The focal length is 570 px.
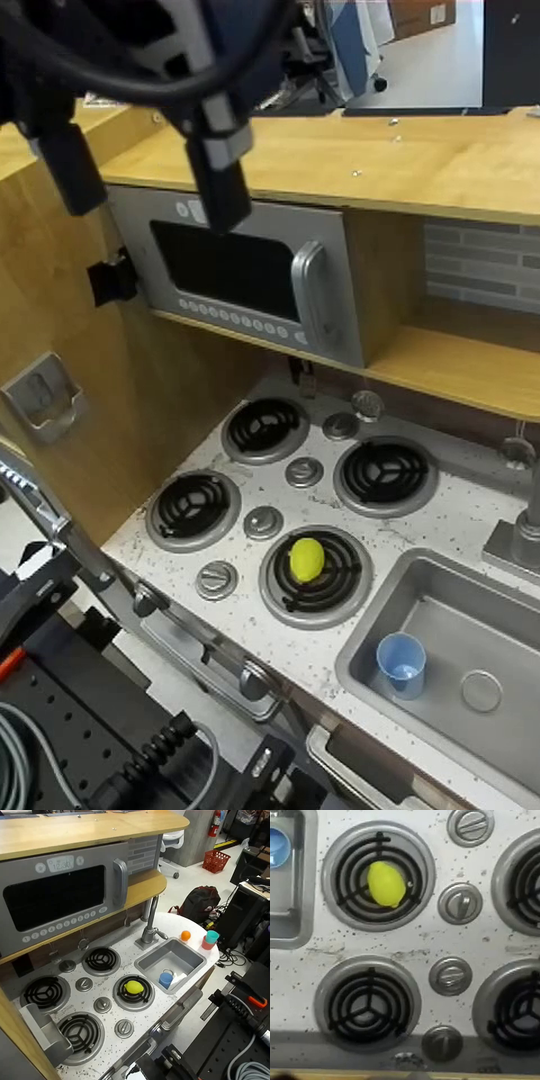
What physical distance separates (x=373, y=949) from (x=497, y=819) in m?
0.206

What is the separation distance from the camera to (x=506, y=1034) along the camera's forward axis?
0.757 meters

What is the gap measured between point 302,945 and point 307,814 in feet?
0.515

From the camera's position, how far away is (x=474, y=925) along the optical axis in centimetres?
71.2

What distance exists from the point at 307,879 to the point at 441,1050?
0.890ft

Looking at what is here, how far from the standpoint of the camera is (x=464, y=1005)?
2.456ft

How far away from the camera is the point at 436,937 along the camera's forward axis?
709mm

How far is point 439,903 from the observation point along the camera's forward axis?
69.3 cm

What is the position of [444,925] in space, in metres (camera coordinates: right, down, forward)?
(0.046, -0.024, 0.706)

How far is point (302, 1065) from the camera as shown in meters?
0.677

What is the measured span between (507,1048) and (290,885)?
34.3cm

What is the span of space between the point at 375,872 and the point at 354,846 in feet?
0.125

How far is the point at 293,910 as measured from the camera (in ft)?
2.356

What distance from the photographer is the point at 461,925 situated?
0.709m

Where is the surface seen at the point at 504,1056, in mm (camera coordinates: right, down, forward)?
(120, 139, 751)

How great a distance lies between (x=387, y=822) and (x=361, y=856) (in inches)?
1.88

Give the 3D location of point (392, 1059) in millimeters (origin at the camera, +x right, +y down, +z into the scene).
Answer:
(-17, 139, 711)

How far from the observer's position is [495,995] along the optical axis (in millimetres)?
742
